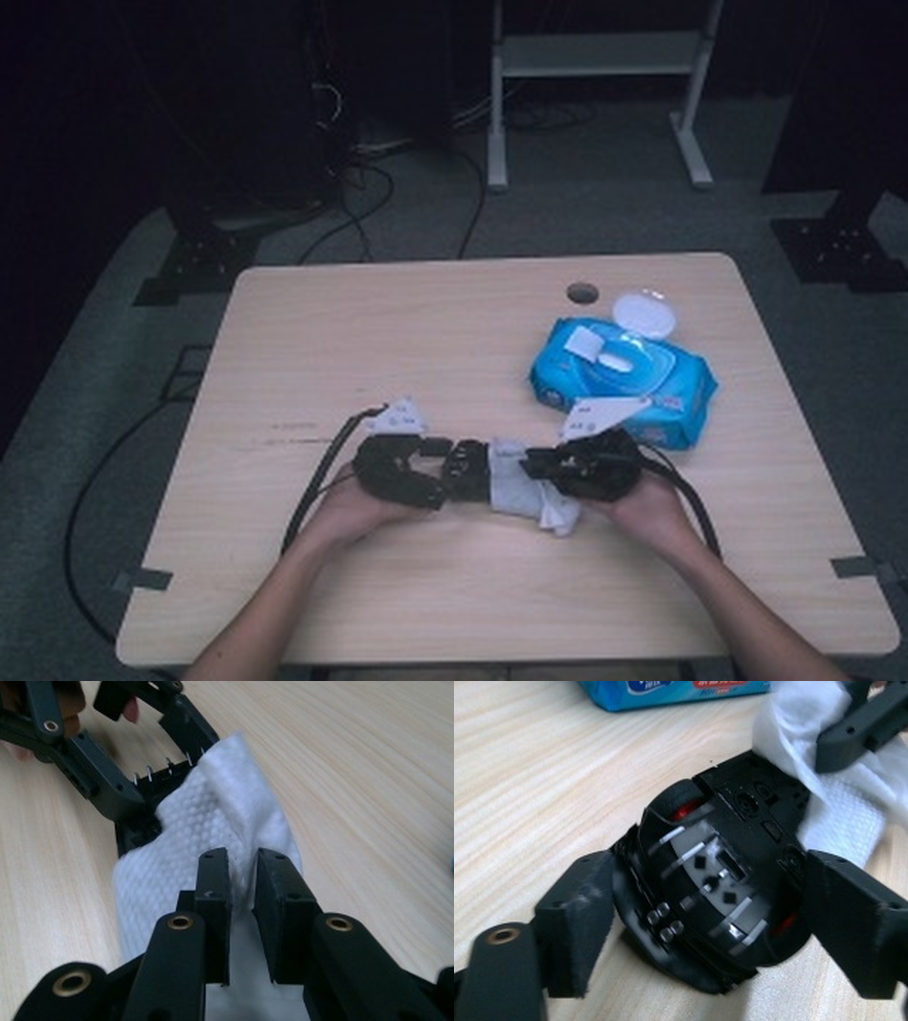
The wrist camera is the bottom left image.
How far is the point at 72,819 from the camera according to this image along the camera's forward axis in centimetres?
18.5

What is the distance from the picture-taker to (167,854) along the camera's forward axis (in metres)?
0.12

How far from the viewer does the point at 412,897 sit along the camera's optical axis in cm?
15.9

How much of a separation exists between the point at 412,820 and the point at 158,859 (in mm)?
156

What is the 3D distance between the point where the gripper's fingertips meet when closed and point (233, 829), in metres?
0.01

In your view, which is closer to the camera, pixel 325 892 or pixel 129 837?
pixel 129 837

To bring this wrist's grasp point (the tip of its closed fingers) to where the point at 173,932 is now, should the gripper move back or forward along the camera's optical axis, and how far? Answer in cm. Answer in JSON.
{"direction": "back", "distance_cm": 4.8}

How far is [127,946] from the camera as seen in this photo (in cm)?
11.7

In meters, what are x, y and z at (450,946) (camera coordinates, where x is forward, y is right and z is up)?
(0.144, 0.101, -0.043)

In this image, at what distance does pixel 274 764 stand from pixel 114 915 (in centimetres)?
14.6

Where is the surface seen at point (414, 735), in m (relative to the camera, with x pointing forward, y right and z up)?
(0.240, 0.142, 0.088)

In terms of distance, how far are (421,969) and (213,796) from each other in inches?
4.62

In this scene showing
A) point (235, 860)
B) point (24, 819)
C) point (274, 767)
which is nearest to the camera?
point (235, 860)

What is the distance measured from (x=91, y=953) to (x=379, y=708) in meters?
0.28

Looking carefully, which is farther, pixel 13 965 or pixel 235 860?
pixel 13 965

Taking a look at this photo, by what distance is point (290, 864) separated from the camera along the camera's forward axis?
0.09 m

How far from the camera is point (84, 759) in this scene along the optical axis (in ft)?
0.42

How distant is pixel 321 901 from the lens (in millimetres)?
156

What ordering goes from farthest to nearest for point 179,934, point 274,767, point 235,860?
point 274,767, point 235,860, point 179,934

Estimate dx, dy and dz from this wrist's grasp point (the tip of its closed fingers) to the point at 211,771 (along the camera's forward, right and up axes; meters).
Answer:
(0.010, -0.009, 0.039)

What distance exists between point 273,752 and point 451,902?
0.466 ft

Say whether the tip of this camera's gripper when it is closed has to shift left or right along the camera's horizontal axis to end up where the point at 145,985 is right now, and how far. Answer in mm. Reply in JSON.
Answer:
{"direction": "left", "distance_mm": 16}

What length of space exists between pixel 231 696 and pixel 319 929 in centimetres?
25.8

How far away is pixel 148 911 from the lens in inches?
4.38

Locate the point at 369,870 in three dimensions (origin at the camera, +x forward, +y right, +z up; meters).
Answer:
(0.168, 0.076, -0.010)

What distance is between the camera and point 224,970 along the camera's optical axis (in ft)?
0.24

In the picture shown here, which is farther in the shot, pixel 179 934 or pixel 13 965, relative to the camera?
pixel 13 965
